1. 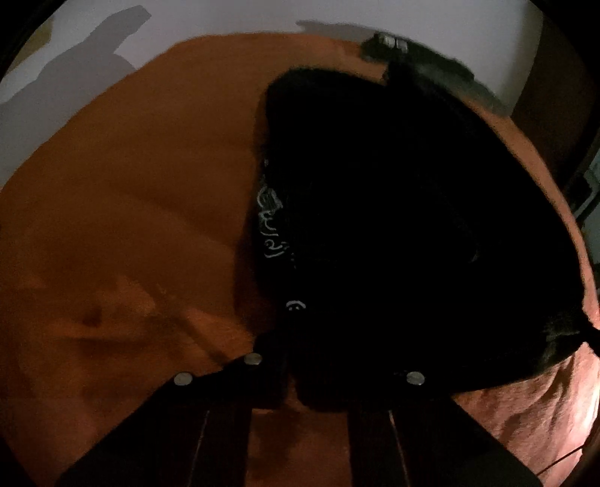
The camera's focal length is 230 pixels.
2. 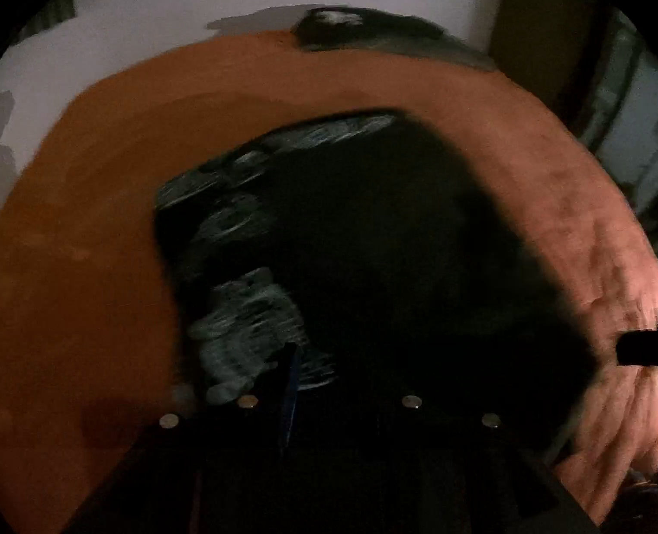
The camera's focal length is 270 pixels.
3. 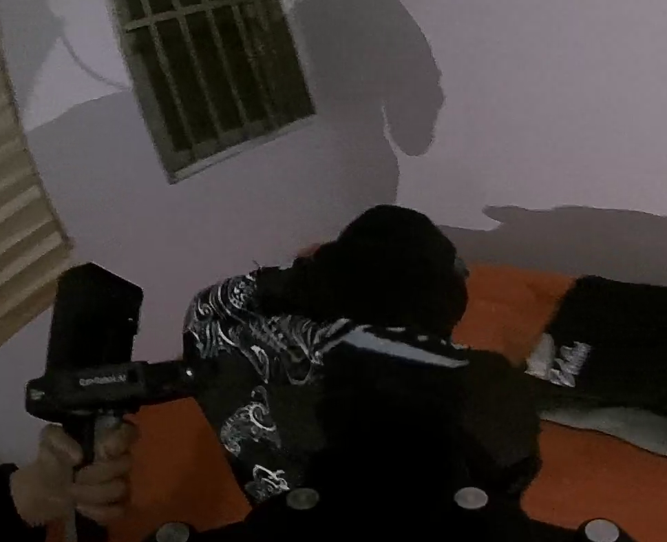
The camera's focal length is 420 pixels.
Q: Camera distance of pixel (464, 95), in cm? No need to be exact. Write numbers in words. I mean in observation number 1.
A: Forty-four centimetres.
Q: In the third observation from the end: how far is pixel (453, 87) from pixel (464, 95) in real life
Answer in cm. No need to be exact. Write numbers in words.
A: Five centimetres.
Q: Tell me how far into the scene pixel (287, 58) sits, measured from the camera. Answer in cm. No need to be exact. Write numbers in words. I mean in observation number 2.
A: Thirty-seven centimetres.
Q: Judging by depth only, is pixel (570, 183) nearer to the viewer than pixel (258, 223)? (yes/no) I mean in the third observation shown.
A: Yes.
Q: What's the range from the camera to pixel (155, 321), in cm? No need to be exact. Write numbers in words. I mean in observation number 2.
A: Sixteen centimetres.
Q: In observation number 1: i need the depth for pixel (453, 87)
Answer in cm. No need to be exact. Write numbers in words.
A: Forty-four centimetres.
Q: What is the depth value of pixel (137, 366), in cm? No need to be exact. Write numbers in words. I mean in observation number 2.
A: Fourteen centimetres.
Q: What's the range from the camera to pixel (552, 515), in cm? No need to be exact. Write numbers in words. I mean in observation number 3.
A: Thirty-eight centimetres.
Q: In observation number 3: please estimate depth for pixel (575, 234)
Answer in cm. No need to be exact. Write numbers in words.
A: Eighty centimetres.
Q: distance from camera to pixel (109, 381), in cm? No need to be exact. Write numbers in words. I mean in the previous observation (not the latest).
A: Thirteen centimetres.
